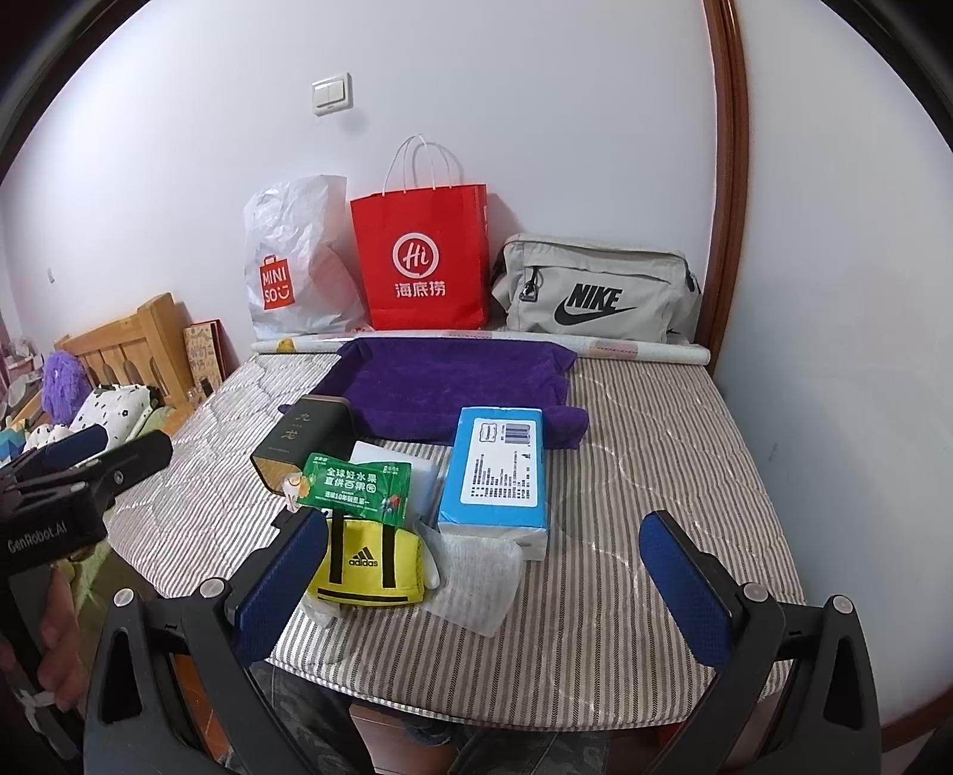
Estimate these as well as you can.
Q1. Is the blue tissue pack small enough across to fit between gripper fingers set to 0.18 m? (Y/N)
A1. Y.

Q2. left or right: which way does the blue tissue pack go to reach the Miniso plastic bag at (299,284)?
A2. Left.

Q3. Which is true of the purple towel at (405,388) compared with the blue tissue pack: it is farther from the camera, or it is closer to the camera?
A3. Farther.

